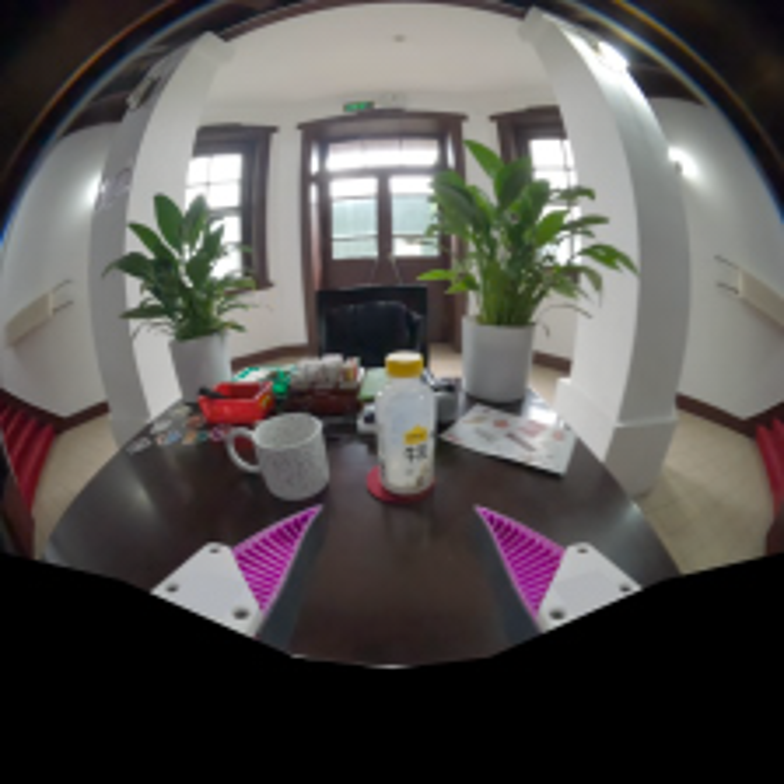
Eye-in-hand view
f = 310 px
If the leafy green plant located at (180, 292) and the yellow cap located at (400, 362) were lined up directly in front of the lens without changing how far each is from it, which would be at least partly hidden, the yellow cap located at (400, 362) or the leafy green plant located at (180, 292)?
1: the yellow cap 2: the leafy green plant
2

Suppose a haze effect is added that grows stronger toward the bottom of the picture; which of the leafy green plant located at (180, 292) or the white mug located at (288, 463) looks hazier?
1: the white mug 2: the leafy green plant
1

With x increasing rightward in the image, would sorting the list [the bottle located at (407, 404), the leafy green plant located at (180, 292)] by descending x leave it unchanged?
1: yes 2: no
1

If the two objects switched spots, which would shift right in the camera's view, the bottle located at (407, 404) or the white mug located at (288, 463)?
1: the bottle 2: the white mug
2

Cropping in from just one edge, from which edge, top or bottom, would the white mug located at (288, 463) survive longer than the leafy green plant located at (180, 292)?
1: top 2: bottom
1

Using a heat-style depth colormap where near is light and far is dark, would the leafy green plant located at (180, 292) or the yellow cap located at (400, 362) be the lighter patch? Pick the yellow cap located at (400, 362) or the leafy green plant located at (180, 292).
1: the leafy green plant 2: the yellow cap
2

